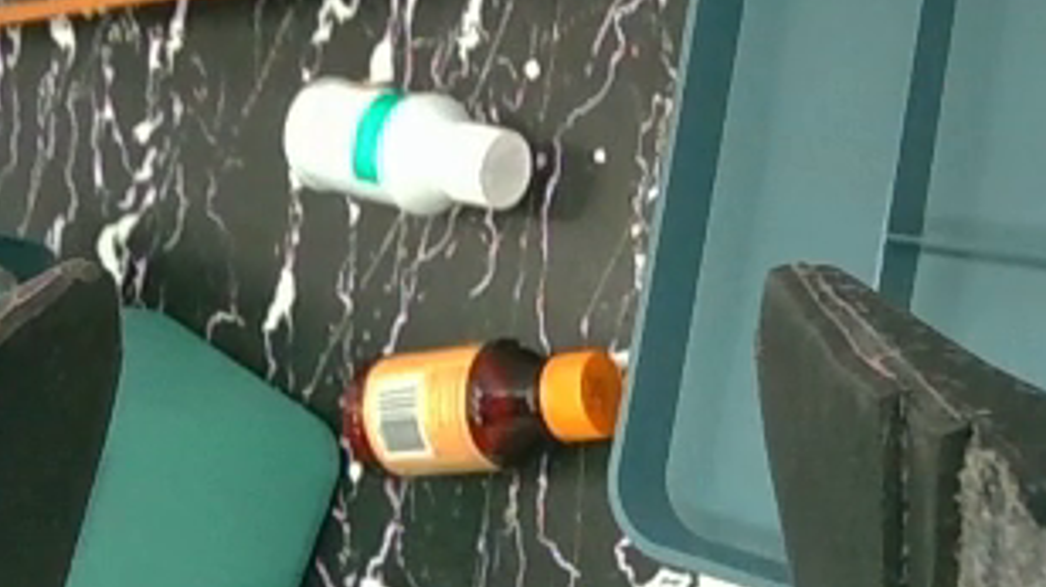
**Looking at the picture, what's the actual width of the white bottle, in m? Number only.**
0.041

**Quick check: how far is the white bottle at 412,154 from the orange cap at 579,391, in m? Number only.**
0.110

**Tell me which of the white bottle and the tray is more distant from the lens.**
white bottle

